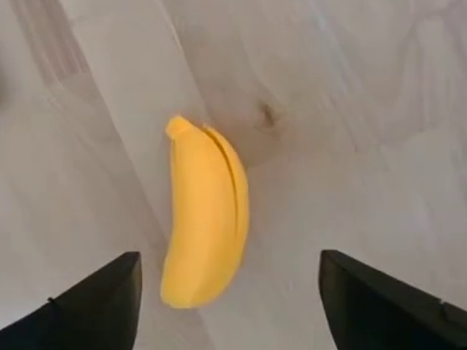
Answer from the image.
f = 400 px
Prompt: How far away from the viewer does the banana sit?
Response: 17.7cm

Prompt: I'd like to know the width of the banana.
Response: 3.6cm

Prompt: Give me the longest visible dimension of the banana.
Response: 8.6cm

